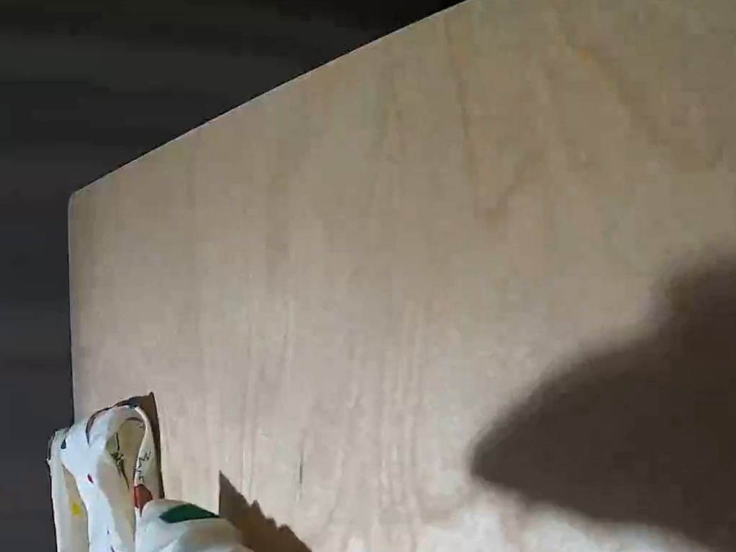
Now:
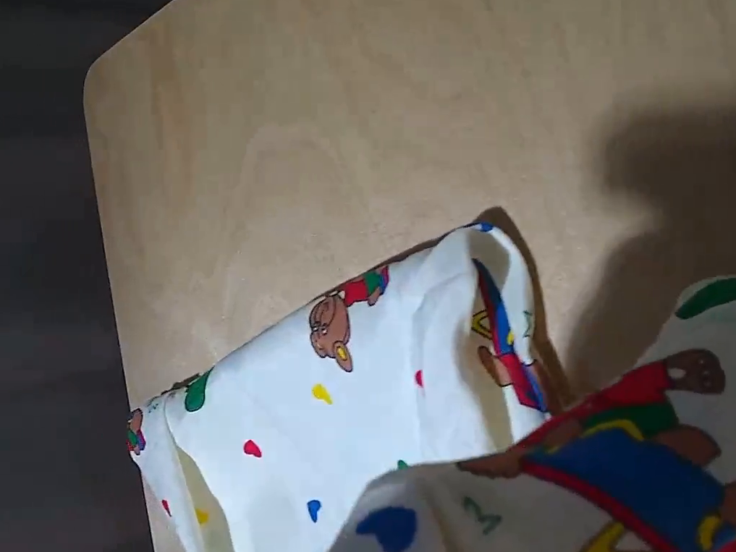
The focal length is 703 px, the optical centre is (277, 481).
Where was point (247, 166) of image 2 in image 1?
[103, 309]
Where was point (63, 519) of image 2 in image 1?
hidden
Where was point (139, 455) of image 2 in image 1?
[47, 463]
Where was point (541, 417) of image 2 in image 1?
[141, 517]
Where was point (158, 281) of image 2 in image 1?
[82, 352]
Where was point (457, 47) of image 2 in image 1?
[148, 296]
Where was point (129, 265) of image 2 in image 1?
[75, 335]
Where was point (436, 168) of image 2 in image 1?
[141, 359]
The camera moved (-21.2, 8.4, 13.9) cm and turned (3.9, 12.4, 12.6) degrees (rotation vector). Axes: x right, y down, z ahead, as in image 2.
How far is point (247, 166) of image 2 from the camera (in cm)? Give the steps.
In image 1: (103, 309)
Lens distortion: small
With the camera's turn undone = (103, 309) rotated by (-3.9, -12.4, -12.6) degrees = (-98, 408)
Disparity in x = -98 - 247 = -345 px
Pixels from centre = -98 - 277 = -375 px
Depth = (focal length × move right - pixels from centre × move ahead) / disparity = (703 × (-21.2) - (-375) × 13.9) / (-345) = (-14903.6 - (-5212.5)) / (-345) = -9691.1 / (-345) = 28.1 cm
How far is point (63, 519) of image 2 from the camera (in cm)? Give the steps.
In image 1: hidden, so can't triangulate
Estimated depth ≈ 91.0 cm
